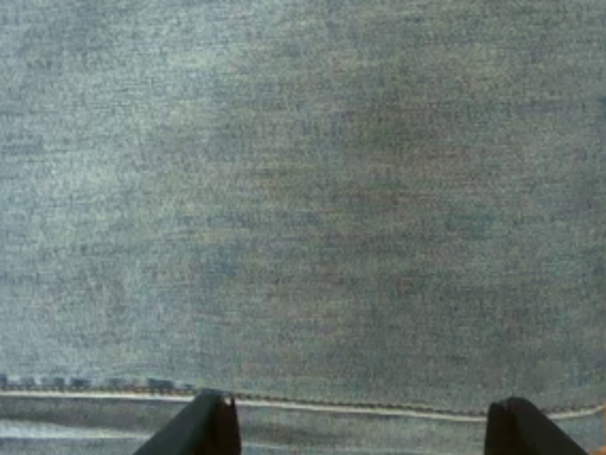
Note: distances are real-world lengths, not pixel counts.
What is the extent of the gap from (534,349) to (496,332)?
0.014 meters

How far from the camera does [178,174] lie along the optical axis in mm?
229

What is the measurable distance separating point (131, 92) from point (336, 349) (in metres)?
0.107

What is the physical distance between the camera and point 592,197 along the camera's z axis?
20.5cm

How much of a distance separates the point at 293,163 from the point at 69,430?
5.01 inches

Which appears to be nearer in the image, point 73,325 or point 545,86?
point 545,86

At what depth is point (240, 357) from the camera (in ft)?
0.794

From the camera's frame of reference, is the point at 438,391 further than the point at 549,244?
Yes

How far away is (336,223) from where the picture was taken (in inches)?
8.79

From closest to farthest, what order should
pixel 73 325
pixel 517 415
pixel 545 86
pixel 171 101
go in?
pixel 517 415 < pixel 545 86 < pixel 171 101 < pixel 73 325

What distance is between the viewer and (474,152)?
0.682 ft

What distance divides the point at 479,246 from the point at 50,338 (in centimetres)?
15.3

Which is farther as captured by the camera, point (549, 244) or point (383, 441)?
point (383, 441)

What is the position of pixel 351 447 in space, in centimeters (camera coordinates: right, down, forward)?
(1.7, 7.5, 24.3)

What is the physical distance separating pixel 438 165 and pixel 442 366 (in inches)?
2.65

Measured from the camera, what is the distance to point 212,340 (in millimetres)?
242

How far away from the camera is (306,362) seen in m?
0.238

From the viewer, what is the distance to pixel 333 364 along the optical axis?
23.6 cm

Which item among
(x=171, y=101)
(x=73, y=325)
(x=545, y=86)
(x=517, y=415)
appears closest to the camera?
(x=517, y=415)

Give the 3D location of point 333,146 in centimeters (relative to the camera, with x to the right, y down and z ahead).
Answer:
(1.0, -2.6, 21.7)

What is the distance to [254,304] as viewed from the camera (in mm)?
236

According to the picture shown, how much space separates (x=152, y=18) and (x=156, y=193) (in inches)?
2.21

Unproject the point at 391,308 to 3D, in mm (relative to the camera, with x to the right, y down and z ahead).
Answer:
(29, 26, 227)
